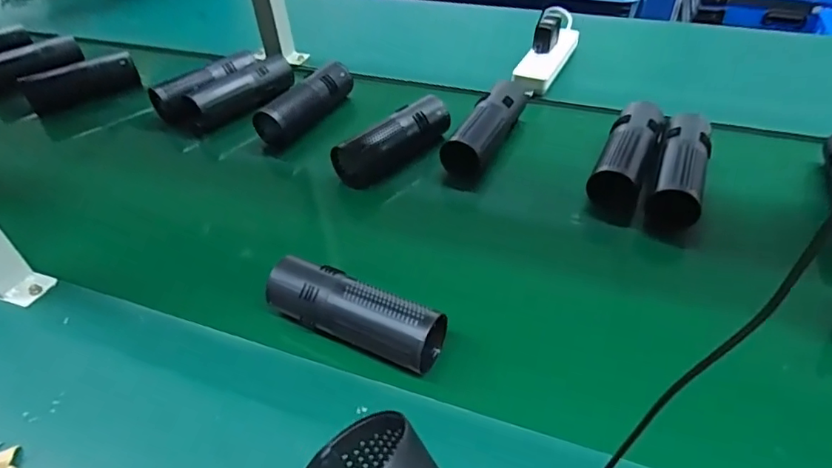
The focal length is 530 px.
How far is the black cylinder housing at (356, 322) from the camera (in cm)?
47.5
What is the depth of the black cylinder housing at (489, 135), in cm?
69.5
